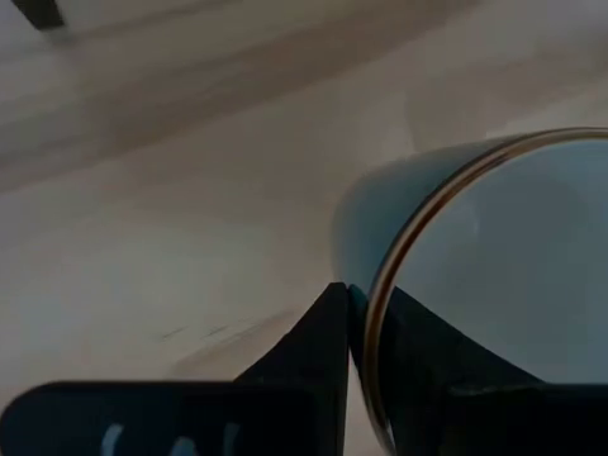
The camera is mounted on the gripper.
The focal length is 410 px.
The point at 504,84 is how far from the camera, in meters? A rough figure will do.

0.26 m

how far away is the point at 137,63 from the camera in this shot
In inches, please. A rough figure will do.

7 in

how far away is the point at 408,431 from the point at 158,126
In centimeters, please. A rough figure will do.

17 cm

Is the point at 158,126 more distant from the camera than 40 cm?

no

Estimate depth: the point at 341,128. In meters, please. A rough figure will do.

0.23 m

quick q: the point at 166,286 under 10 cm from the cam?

no

